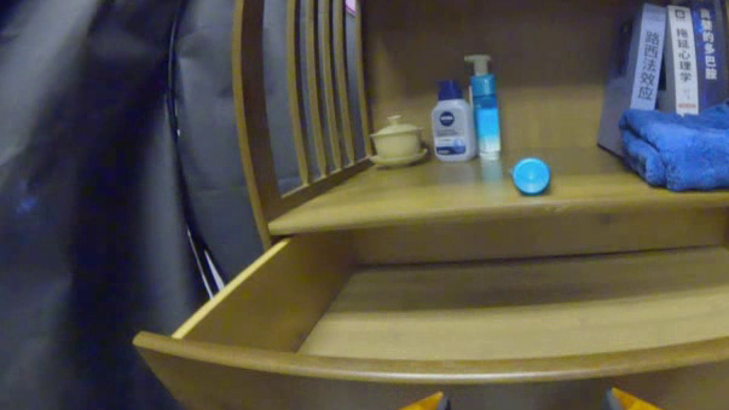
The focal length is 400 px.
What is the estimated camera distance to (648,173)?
0.26 meters

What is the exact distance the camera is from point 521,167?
300 millimetres

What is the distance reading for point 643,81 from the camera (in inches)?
14.89

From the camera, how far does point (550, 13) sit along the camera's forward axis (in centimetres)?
52.4

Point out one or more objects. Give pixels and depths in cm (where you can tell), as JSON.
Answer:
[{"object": "drawer", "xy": [547, 368]}, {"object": "taller blue pump bottle", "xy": [484, 108], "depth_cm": 53.4}, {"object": "saucer", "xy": [400, 161], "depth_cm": 56.4}, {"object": "countertop", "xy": [426, 205], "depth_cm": 31.9}, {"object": "folded blue towel", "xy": [713, 148], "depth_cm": 21.4}, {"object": "wooden cabinet", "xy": [522, 41], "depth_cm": 55.1}]

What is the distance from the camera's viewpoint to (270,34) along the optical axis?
0.68 metres

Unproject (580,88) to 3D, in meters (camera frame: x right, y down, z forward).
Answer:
(0.320, -0.223, 0.536)

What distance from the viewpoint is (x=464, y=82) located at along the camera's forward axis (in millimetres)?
598

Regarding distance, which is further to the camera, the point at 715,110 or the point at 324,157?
the point at 324,157

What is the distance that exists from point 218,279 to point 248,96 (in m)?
0.55

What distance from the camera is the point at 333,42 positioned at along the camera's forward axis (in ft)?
1.85

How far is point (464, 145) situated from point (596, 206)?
0.30 m

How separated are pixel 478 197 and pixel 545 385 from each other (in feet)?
0.72

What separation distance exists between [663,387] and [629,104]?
451 mm

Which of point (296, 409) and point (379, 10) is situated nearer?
point (296, 409)

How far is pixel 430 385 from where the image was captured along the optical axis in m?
0.13

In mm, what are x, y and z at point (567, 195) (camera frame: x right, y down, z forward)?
(156, -11, 279)

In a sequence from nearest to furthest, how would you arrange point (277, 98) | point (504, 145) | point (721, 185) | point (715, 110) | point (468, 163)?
point (721, 185), point (715, 110), point (468, 163), point (504, 145), point (277, 98)
